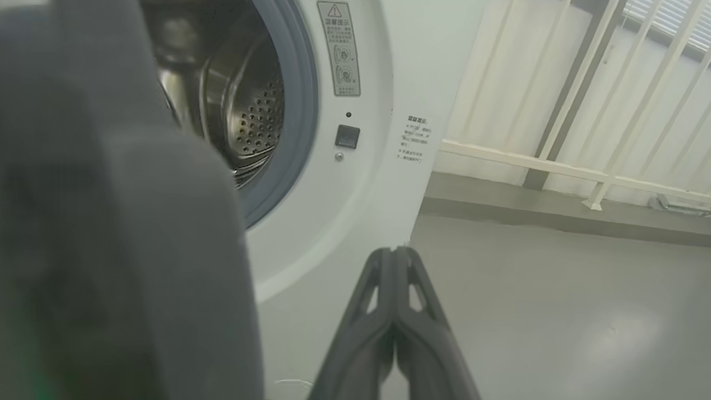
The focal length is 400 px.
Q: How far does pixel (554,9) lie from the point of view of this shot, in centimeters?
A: The depth is 134.3 cm.
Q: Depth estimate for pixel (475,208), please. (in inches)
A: It's about 57.3 in away.
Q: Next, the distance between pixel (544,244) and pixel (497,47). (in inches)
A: They're about 28.4 in apart.
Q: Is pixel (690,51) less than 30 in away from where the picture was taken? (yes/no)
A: No.
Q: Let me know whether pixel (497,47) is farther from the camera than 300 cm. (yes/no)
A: No.
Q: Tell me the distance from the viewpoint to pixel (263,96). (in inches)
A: Close to 28.3 in.
